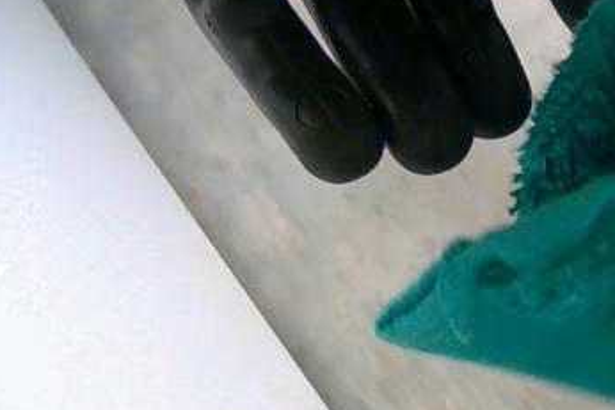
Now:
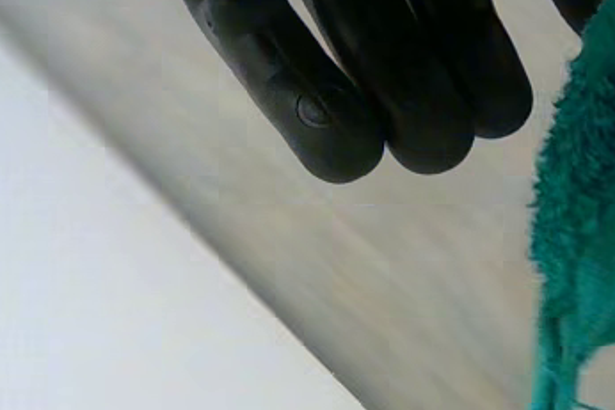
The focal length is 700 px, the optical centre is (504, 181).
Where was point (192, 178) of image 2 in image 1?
[328, 356]
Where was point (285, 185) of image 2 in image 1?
[419, 371]
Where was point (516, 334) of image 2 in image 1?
out of view
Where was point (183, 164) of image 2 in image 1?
[321, 340]
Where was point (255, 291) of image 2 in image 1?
out of view
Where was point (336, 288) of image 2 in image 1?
out of view
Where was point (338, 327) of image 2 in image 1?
out of view
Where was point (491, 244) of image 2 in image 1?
out of view
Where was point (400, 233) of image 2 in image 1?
out of view
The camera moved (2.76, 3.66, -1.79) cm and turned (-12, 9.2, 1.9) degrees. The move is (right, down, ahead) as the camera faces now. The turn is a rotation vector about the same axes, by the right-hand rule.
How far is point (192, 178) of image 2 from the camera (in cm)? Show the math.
Same point in image 1: (328, 356)
Lens distortion: small
With the camera's turn undone = (328, 356) rotated by (12, -9.2, -1.9) degrees = (213, 219)
Disparity in y = 219 - 178 = 41 px
Pixels from centre = 219 - 181 = 38 px
Depth = (focal length × move down - pixels from centre × move ahead) / disparity = (700 × 3.66 - 38 × (-1.79)) / 41 = (2562 - (-68.02)) / 41 = 2630.02 / 41 = 64.1 cm
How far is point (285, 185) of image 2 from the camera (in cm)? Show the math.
Same point in image 1: (419, 371)
Lens distortion: small
With the camera's turn undone = (419, 371) rotated by (12, -9.2, -1.9) degrees = (310, 228)
Disparity in y = 228 - 185 = 43 px
Pixels from centre = 228 - 181 = 47 px
Depth = (focal length × move down - pixels from centre × move ahead) / disparity = (700 × 3.66 - 47 × (-1.79)) / 43 = (2562 - (-84.13)) / 43 = 2646.13 / 43 = 61.5 cm
